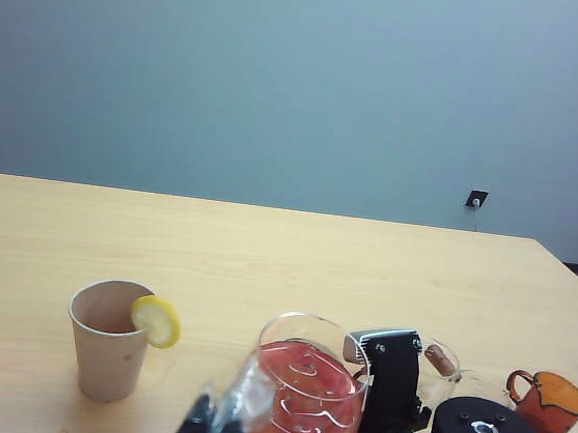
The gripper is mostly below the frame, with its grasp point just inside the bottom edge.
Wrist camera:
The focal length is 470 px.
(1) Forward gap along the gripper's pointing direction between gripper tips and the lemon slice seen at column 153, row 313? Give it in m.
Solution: Roughly 0.244 m
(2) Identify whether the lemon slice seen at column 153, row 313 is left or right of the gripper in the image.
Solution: Left
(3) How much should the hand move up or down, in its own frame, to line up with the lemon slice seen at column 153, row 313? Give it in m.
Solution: 0.176 m down
